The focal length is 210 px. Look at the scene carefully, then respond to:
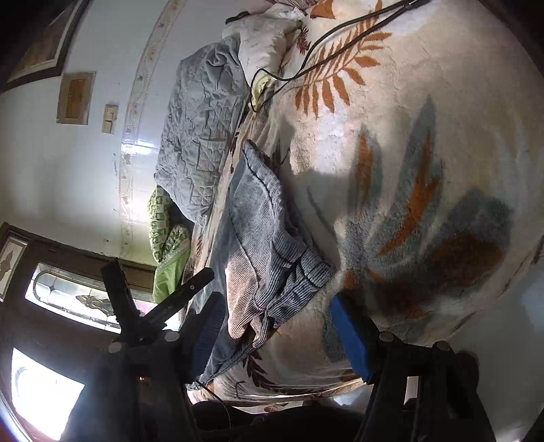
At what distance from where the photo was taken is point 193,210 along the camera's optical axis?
2.286 ft

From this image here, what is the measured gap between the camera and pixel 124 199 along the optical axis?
42.44 inches

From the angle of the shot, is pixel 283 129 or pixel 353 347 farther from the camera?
pixel 283 129

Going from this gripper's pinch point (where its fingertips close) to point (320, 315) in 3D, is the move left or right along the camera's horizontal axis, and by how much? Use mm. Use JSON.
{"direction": "right", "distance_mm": 27}

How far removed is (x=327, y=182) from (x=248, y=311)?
4.55 inches

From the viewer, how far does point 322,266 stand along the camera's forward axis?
0.391 feet

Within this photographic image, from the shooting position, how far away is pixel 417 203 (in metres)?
0.079

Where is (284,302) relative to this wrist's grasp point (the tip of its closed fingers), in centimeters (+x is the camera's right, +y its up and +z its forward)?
(0.4, -0.5, 0.7)

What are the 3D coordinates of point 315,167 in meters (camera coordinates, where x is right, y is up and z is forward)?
(0.030, 0.054, 0.149)

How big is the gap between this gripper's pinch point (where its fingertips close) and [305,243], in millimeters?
38

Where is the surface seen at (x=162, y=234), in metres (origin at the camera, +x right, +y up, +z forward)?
(-0.536, 0.025, 0.886)

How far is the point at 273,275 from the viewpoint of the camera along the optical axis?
13.1cm

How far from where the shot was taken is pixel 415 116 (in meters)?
0.075

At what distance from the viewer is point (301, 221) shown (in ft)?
0.491

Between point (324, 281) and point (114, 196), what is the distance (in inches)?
57.49

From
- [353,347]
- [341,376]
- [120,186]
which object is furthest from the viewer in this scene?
[120,186]

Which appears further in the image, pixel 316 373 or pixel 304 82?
pixel 304 82

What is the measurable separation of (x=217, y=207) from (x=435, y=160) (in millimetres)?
559

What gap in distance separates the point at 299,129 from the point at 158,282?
0.978 metres

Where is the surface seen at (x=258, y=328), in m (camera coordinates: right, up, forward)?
(-0.014, -0.072, 0.160)

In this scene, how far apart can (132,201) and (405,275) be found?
56.94 inches

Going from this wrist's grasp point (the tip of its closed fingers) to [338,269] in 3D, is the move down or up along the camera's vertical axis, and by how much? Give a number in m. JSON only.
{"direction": "up", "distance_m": 0.019}

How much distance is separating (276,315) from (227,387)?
26.1cm

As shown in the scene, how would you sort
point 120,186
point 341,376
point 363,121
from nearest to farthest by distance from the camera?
point 363,121
point 341,376
point 120,186

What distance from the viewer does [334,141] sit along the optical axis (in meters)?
0.134

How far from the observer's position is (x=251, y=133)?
43.1 cm
